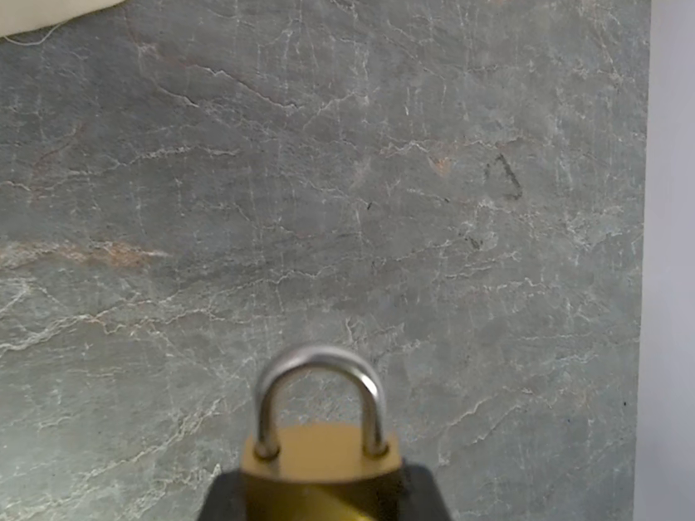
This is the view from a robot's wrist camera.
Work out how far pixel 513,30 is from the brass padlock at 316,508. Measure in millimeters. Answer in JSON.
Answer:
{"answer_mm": 472}
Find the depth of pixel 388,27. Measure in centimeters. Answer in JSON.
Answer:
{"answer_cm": 38.6}
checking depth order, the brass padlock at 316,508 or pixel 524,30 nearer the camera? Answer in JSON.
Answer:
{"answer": "brass padlock at 316,508"}
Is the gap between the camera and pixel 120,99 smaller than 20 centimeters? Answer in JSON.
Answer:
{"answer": false}
